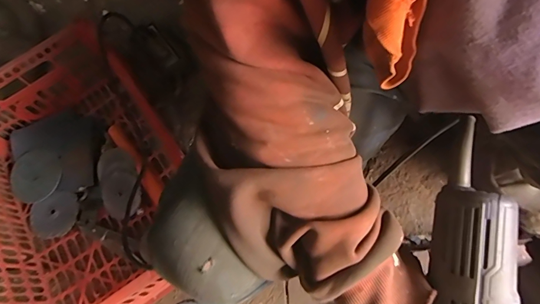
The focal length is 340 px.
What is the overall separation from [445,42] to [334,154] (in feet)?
0.347

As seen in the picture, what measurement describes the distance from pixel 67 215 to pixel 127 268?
0.456 feet

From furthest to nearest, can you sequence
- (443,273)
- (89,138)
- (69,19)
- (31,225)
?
(69,19) > (89,138) > (31,225) > (443,273)

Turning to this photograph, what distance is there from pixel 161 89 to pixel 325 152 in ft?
1.585

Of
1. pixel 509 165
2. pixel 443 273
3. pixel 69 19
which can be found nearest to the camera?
pixel 443 273

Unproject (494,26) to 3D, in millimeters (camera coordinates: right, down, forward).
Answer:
(97, -54, 149)

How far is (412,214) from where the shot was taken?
0.563 meters

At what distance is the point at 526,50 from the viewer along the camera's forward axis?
0.152 meters

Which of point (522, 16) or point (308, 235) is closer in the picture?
point (522, 16)

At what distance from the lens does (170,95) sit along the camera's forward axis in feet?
2.121

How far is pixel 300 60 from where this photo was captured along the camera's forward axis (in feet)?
0.756

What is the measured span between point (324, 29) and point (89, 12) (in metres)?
0.724

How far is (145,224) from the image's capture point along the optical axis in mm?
572

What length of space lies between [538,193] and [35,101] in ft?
2.746

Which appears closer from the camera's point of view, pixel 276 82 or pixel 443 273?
pixel 276 82

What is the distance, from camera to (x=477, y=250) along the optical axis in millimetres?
241

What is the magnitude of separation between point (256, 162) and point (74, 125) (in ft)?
1.784

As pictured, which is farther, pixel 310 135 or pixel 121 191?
pixel 121 191

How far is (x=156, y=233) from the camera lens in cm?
27.2

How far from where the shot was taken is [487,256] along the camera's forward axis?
239 millimetres

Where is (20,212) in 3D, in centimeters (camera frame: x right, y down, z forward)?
(-42.3, 10.4, 58.1)

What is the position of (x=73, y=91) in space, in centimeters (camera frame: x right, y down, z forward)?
(-37.0, -11.5, 64.4)

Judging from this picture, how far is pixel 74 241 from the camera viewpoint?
585 mm
